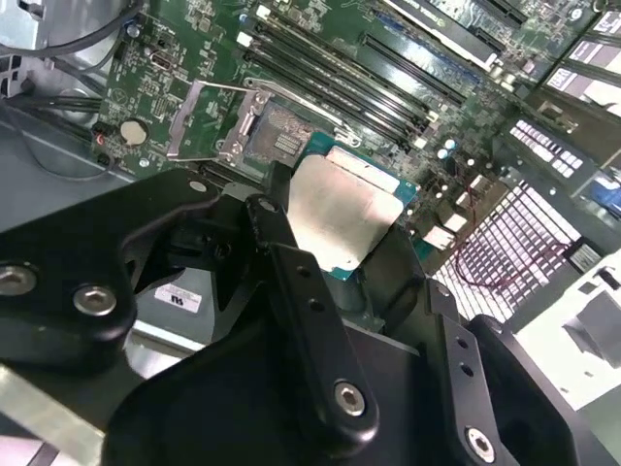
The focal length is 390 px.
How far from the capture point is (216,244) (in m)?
0.106

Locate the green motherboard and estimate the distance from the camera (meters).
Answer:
(195,58), 0.282 meters

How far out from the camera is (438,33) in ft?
0.681

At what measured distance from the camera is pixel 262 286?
0.296ft

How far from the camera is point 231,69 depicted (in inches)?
11.24

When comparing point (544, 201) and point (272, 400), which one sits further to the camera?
point (544, 201)

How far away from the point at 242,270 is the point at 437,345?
0.052 meters

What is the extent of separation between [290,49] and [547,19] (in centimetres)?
18.1

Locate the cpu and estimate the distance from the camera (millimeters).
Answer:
[340, 218], 150 millimeters

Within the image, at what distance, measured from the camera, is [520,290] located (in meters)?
0.239

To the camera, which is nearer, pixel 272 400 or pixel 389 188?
pixel 272 400

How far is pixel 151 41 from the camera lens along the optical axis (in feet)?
0.903

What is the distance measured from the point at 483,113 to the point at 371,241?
0.208 metres

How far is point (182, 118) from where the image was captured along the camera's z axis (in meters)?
0.248

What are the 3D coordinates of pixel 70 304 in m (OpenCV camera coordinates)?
(-0.037, 0.012, 0.060)

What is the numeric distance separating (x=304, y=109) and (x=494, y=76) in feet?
0.442

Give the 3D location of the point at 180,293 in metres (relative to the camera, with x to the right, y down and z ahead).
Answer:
(-0.088, 0.044, 0.265)

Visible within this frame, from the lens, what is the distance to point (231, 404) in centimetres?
6.3
